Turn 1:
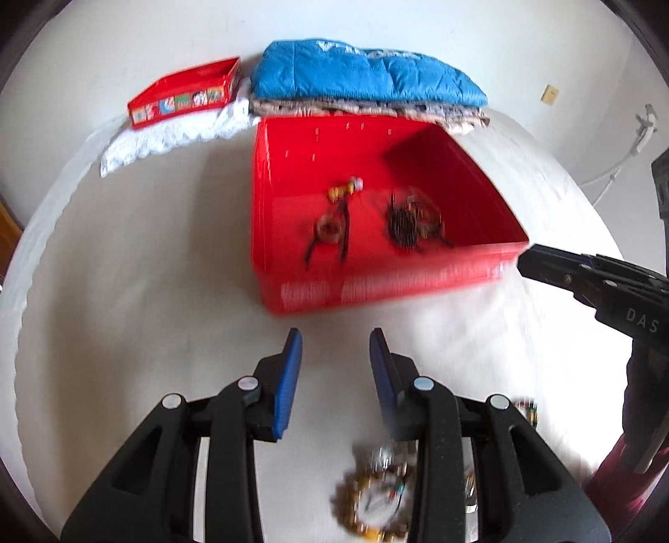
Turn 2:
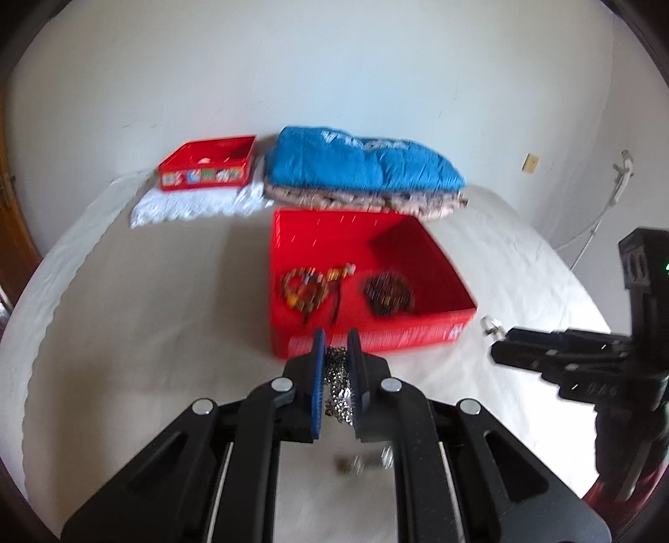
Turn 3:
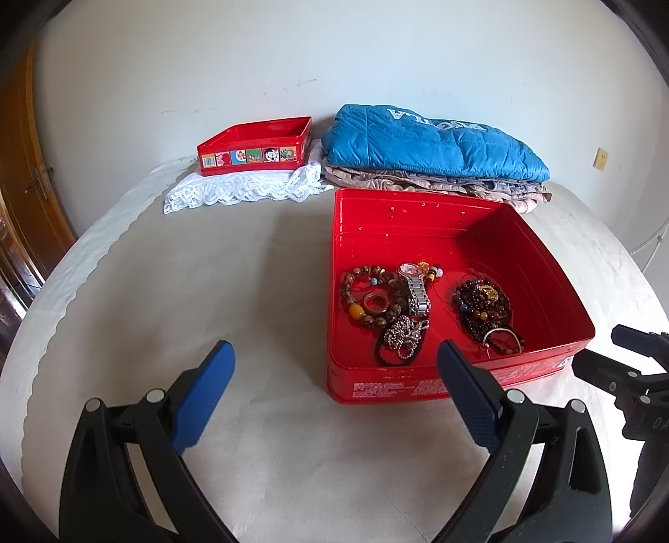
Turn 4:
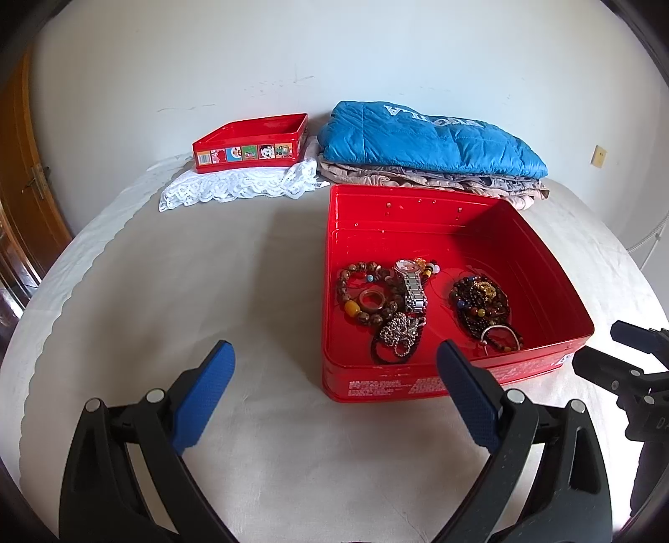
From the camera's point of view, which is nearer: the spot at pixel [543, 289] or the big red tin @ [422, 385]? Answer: The big red tin @ [422, 385]
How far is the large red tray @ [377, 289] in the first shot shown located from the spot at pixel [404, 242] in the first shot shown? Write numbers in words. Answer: Nine centimetres
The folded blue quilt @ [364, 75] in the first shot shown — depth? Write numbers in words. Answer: Thirty-five centimetres
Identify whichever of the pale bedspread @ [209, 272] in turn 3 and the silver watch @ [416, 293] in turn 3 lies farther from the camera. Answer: The pale bedspread
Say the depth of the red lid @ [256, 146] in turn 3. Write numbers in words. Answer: Forty-three centimetres
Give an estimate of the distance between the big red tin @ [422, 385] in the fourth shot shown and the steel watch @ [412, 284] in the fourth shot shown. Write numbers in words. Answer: Eleven centimetres
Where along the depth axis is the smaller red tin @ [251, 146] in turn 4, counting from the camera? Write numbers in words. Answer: Forty-three centimetres
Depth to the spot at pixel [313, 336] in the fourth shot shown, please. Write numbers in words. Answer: Twenty-two centimetres
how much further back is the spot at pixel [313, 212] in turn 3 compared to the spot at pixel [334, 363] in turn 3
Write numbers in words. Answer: Twenty-four centimetres
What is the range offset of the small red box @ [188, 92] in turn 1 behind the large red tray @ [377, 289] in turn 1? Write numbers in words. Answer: Thirteen centimetres
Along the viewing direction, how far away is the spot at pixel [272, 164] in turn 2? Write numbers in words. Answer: Fifty centimetres
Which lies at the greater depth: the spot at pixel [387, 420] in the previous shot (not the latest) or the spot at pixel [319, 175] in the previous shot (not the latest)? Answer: The spot at pixel [319, 175] in the previous shot (not the latest)
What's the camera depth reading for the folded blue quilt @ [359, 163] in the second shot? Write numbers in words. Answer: Fifty-two centimetres
